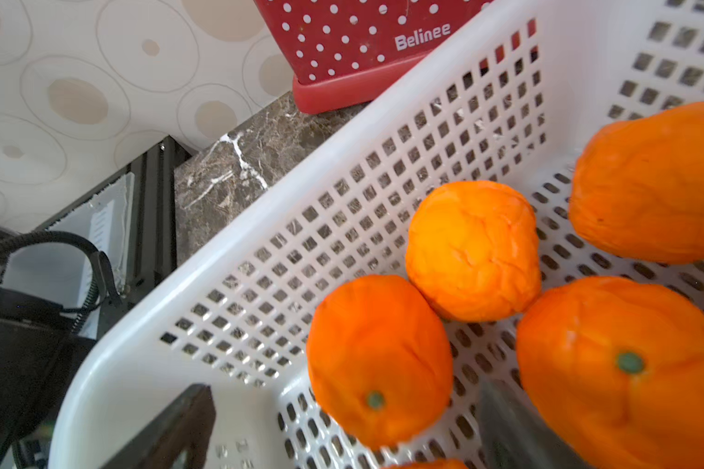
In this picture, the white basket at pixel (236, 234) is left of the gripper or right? Left
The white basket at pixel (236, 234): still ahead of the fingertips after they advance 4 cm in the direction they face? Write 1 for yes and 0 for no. 1
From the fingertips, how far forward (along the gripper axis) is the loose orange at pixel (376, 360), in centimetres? About 2.5 cm
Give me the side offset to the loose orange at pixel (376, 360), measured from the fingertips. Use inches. Right 0.5 in
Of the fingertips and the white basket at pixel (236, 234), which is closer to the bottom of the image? The fingertips
